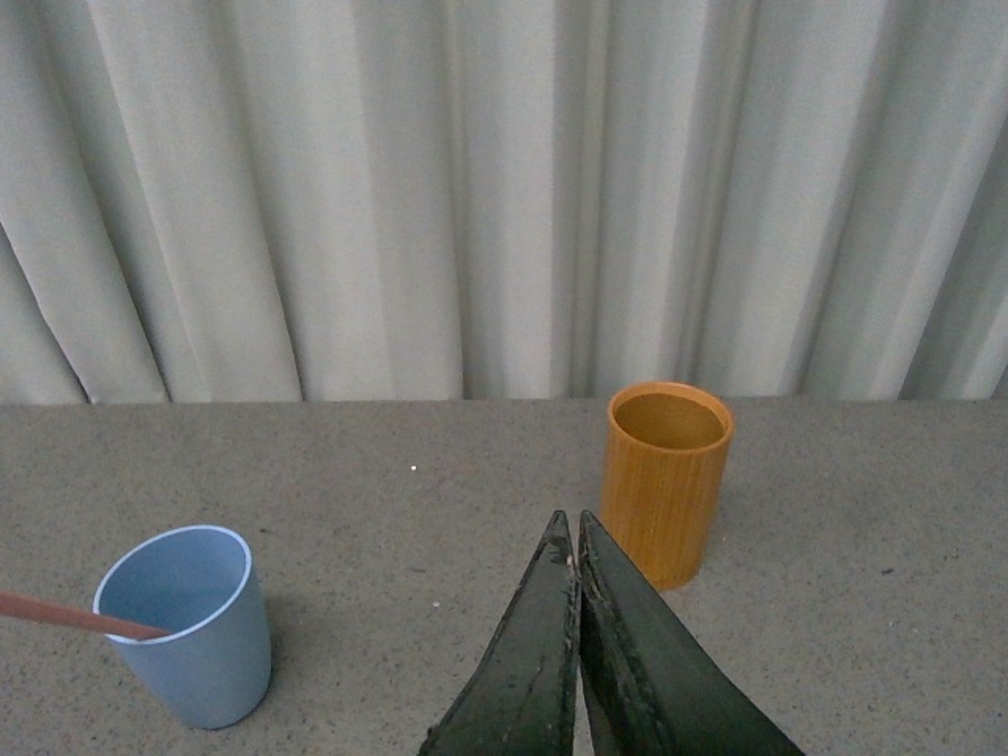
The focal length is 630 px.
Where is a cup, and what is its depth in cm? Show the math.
Pixel: (186, 583)
Endpoints: (151, 538), (240, 717)
Size in pixels = sqrt((240 - 151)**2 + (717 - 538)**2) = 200 px
Real size ~ 11.6 cm
Distance from the camera = focal length * real size / size in pixels = 630 * 11.6 / 200 = 36.5 cm
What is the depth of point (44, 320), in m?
0.605
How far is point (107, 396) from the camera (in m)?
0.650
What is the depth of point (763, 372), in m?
0.661
